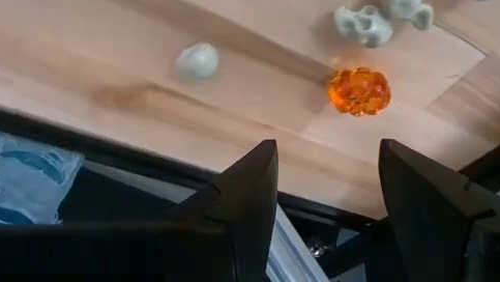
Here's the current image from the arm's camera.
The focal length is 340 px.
How far are the gripper fingertips from the orange pumpkin trinket at (358, 90)?
a) 4.6 centimetres
b) 1.5 centimetres
c) 2.6 centimetres

c

